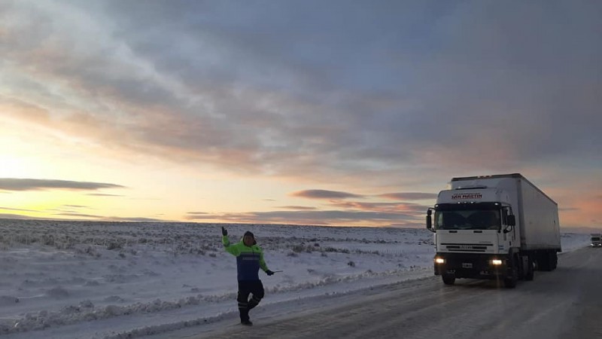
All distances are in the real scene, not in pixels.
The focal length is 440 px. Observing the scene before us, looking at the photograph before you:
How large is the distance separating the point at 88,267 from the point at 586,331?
56.3 ft

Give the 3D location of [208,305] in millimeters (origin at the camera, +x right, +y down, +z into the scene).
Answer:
(-2469, 3638, 11797)

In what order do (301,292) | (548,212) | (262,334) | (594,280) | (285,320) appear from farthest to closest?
1. (548,212)
2. (594,280)
3. (301,292)
4. (285,320)
5. (262,334)

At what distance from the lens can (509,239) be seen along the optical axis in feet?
52.6

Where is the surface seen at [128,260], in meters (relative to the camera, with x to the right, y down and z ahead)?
(-8.02, 4.21, 20.45)

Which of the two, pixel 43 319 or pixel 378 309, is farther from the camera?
pixel 378 309

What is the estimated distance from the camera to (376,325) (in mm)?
9086

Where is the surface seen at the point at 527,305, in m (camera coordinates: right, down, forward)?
(6.19, 3.72, 12.06)

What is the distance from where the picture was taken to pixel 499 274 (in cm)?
1526

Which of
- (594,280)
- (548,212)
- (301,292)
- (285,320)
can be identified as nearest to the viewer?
(285,320)

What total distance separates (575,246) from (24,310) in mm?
79124

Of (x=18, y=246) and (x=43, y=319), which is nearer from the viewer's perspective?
(x=43, y=319)

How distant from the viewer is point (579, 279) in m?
19.7

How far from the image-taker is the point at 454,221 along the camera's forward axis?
16266 mm

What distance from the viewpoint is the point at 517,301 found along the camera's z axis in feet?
41.8

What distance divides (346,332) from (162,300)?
6.86 m

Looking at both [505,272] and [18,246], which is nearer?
[505,272]

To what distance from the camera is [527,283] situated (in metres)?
18.1

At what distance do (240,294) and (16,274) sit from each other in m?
10.9

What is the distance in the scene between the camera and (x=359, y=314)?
1041 centimetres

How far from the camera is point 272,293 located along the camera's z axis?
14219 mm

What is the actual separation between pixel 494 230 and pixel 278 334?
10294 millimetres

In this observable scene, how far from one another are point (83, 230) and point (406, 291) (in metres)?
52.0
